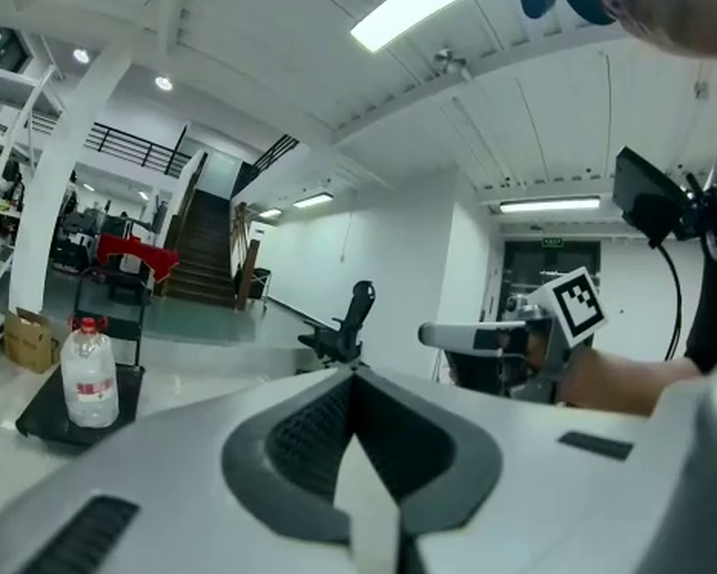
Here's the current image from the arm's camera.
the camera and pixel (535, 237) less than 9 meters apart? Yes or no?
yes

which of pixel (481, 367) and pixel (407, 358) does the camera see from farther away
pixel (407, 358)

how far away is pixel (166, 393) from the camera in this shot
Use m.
roughly 1.41 meters

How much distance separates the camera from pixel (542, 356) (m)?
roughly 0.20 meters

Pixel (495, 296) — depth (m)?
roughly 4.21 meters

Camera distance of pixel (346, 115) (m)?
roughly 2.04 meters

